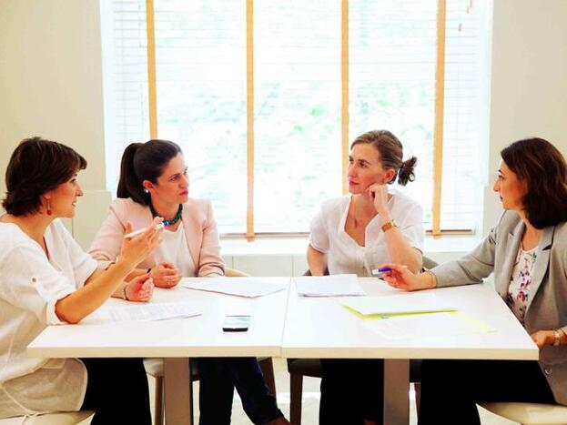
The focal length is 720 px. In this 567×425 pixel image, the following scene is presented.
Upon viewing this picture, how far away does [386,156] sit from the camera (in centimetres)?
290

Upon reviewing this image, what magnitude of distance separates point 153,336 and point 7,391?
454mm

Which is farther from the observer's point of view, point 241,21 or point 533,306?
point 241,21

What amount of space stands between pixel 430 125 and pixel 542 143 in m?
1.72

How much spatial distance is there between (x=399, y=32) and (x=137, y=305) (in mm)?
2343

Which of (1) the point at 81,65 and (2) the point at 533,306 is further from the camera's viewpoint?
(1) the point at 81,65

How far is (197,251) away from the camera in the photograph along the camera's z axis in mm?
2887

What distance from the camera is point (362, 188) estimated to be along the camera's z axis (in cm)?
287

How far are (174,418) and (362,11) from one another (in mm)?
2557

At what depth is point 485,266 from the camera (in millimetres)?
2483

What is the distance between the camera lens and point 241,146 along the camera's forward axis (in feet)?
13.0

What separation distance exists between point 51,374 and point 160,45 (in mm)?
2294

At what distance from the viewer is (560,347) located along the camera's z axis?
2.12m

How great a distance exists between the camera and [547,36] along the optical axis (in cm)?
367

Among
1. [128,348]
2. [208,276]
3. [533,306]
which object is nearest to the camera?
[128,348]

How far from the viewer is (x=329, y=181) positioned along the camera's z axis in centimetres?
400

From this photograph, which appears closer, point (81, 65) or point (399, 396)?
point (399, 396)

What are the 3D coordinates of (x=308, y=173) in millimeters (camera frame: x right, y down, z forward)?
(142, -218, 4012)

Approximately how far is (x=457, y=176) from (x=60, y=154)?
2.50 metres

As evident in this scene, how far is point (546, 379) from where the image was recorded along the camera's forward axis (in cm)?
207

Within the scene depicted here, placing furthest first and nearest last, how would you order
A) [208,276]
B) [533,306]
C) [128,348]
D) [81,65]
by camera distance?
[81,65], [208,276], [533,306], [128,348]

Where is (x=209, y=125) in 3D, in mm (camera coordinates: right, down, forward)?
(-405, -480, 3959)

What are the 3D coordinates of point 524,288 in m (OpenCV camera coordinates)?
(0.75, 0.24, 2.25)
